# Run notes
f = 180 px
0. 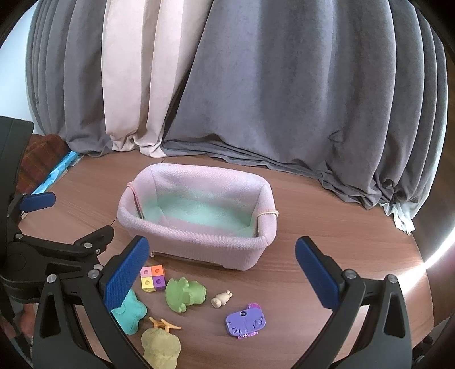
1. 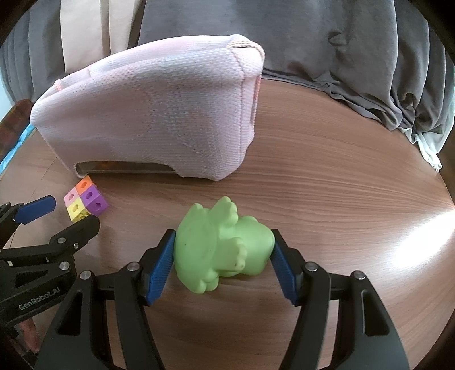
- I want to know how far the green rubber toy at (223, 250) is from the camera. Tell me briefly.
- Roughly 0.080 metres from the viewpoint.
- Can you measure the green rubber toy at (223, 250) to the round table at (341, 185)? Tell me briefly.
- approx 0.166 metres
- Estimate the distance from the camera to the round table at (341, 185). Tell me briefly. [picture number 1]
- Close to 0.169 metres.
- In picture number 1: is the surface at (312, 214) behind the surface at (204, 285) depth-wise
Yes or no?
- Yes.
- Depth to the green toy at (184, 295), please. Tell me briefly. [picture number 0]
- 0.205 metres, roughly.
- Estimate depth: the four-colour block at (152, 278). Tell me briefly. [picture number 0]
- The camera is 0.236 metres from the four-colour block at (152, 278).
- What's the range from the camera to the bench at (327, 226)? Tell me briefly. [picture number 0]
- Roughly 0.369 metres from the viewpoint.
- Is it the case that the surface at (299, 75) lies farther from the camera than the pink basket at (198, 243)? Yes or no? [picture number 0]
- Yes.
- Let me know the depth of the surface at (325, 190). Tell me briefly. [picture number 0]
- About 0.486 metres.
